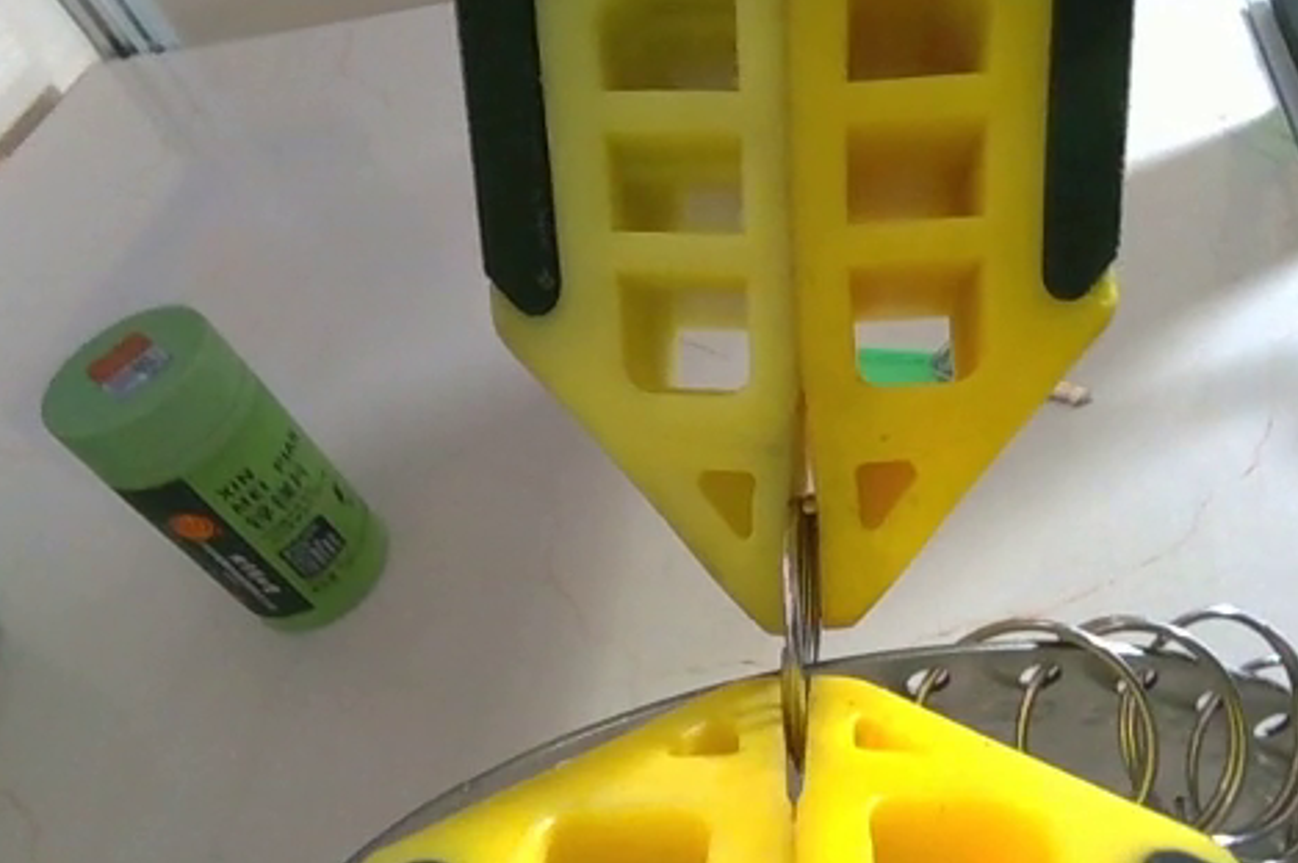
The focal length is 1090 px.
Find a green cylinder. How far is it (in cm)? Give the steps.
Location: (220, 466)
Edges: (93, 340), (357, 604)
Size in the image = √((357 - 93)² + (604 - 340)²) = 373 px
Physical size ≈ 11.5 cm
Depth = focal length × physical size / size in the image = 1090 × 11.5 / 373 = 33.6 cm
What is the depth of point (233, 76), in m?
0.67
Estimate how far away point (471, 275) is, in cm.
47.2
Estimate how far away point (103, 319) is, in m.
0.52
